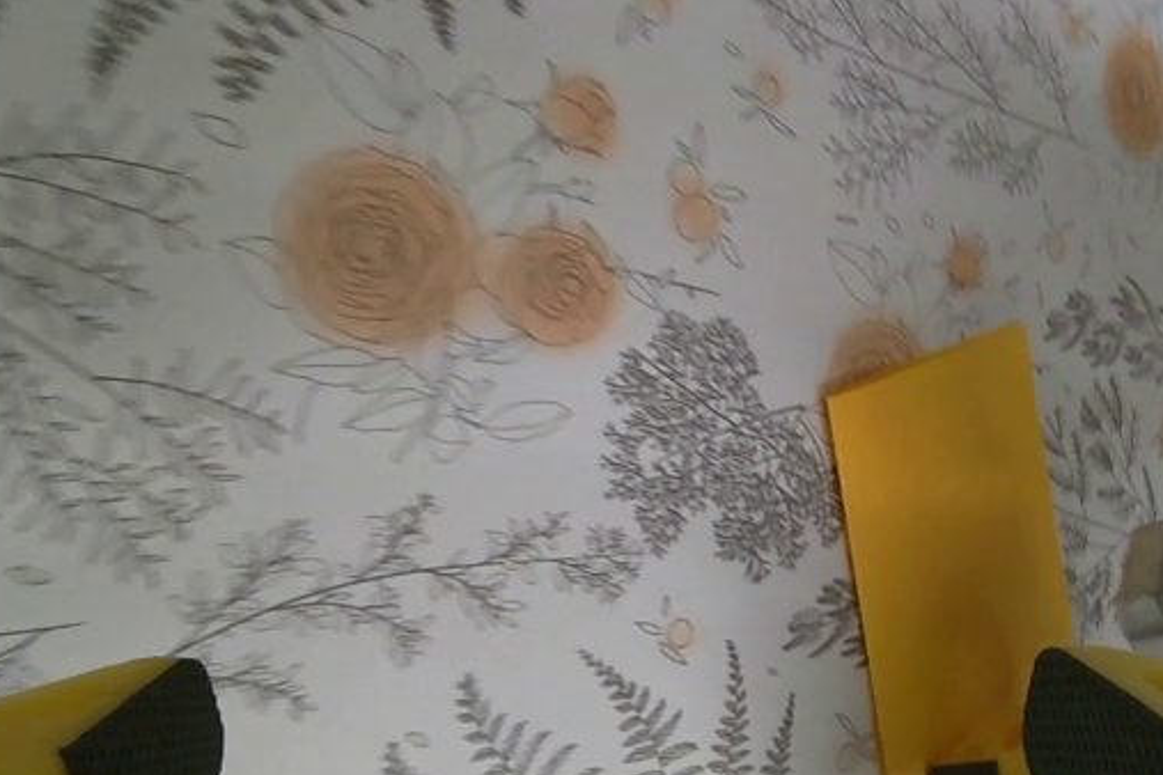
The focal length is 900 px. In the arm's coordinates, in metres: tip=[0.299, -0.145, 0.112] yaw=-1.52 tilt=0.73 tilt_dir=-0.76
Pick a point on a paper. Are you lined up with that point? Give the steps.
Paper: at (950, 595)
Where the gripper would land if lowered straight down: (347, 553)
Gap right in the image ≈ 0.171 m
Gap up in the image ≈ -0.029 m
Image right, in the arm's axes = (cos(yaw), sin(yaw)) = (cos(-1.52), sin(-1.52)) = (0.051, -0.999)
Image up, in the arm's axes = (-sin(yaw), cos(yaw)) = (0.999, 0.051)
Move = gap right * image right + gap up * image up = 0.171 * (0.051, -0.999) + (-0.029) * (0.999, 0.051) = (-0.020, -0.172) m
New position = tip + move = (0.299, -0.145) + (-0.020, -0.172) = (0.279, -0.317) m
Distance to move = sqrt((-0.020)^2 + (-0.172)^2) = 0.173 m
Lined up (within 0.02 m)? 0.173 >= 0.02, so no
